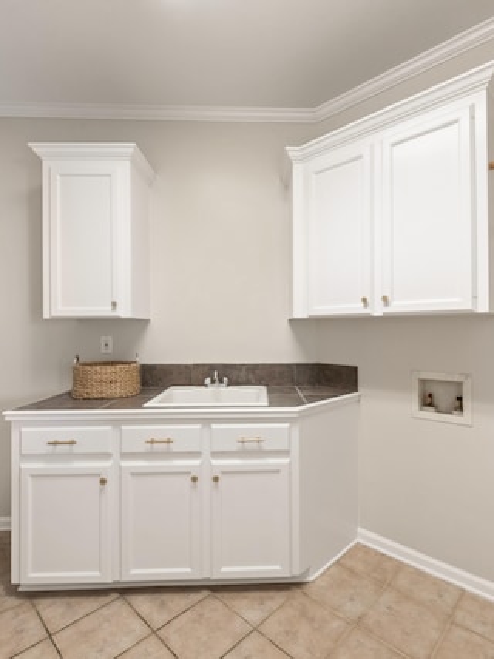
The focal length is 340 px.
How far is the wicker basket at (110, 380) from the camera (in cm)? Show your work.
Opposite edges: (71, 380), (141, 379)
Real span ≈ 38.2 cm
Span in the image = √((141 - 71)² + (380 - 379)²) = 70 px
Depth = focal length × real span / span in the image = 340 × 38.2 / 70 = 185.5 cm
